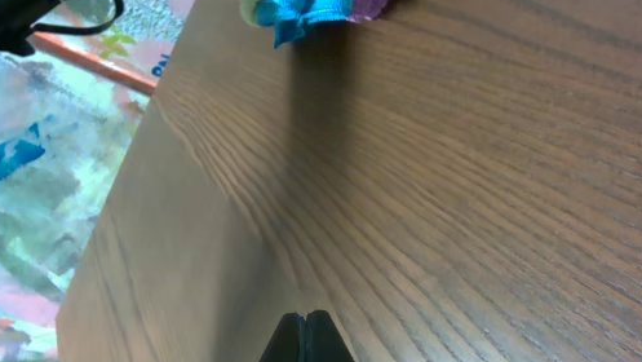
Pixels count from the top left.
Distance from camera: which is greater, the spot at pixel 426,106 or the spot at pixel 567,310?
The spot at pixel 426,106 is the farther one.
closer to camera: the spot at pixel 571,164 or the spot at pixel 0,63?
The spot at pixel 571,164 is closer to the camera.
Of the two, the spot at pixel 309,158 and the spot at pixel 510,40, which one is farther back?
The spot at pixel 309,158 is further away.
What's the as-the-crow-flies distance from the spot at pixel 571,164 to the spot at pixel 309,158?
Close to 187 millimetres.
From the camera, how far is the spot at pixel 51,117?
It's 859 millimetres away.
